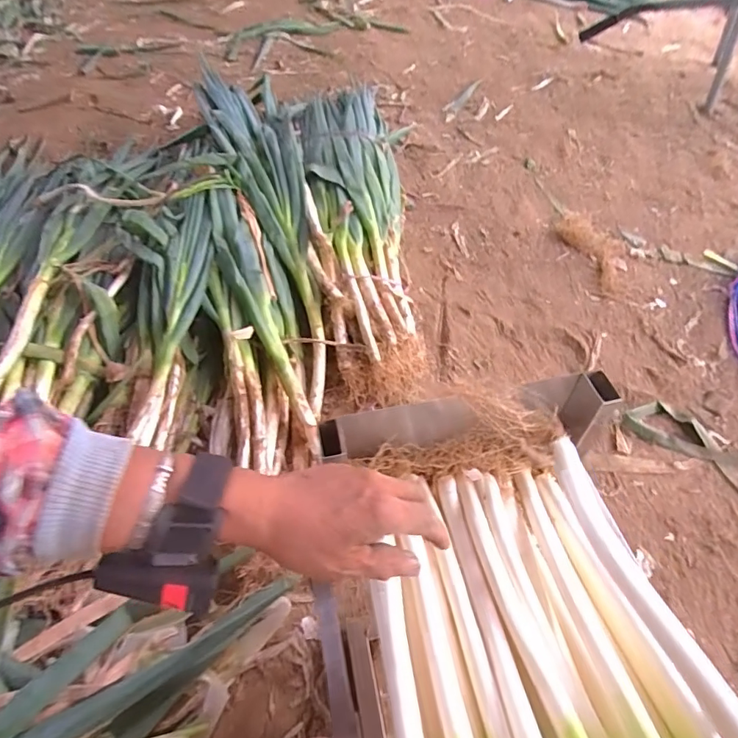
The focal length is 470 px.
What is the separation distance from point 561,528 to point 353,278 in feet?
1.725

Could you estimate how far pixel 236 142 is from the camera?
0.971 metres

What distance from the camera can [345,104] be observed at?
108.2cm

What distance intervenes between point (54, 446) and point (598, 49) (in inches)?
79.42

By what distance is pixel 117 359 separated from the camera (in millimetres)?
775

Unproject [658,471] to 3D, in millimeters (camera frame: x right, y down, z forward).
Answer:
(444, 156, 718)

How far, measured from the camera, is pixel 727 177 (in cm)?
116.5

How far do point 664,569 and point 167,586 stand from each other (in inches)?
25.80

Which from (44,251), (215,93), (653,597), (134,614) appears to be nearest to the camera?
(653,597)

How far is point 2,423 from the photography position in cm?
22.0

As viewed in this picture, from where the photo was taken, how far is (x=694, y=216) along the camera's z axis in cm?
108.1

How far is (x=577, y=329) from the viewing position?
0.881 metres

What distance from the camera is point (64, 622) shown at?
1.759 feet

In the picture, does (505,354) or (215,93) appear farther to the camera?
(215,93)

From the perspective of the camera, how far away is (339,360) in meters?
0.770

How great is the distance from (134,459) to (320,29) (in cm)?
193.0

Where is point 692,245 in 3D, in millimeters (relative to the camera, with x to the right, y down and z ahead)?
(709, -271, 1021)

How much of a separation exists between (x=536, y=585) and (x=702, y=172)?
4.030ft

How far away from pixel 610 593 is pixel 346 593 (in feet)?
1.079

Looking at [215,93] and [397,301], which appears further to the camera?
[215,93]

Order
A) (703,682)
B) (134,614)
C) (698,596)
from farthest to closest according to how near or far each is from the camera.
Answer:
(698,596) → (134,614) → (703,682)

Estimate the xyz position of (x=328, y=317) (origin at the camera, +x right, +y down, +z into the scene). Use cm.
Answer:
(-7.0, -9.0, 81.6)

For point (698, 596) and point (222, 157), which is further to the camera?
point (222, 157)
